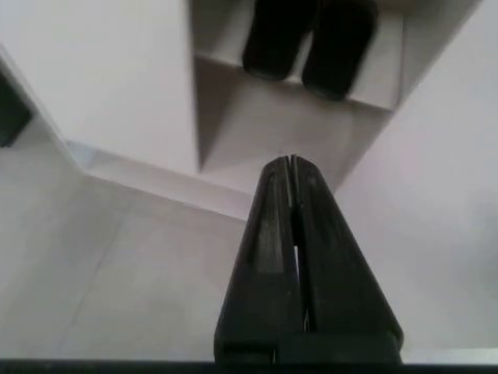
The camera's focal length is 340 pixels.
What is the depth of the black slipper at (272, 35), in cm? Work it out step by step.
True size ≈ 8.5 cm
Endpoints: (251, 30), (301, 42)
Size in pixels = √((301 - 251)² + (42 - 30)²) = 51 px
Distance = focal length × true size / size in pixels = 340 × 8.5 / 51 = 56.7 cm
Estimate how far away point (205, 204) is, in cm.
87.0
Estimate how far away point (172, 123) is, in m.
0.63
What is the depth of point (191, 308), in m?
0.78
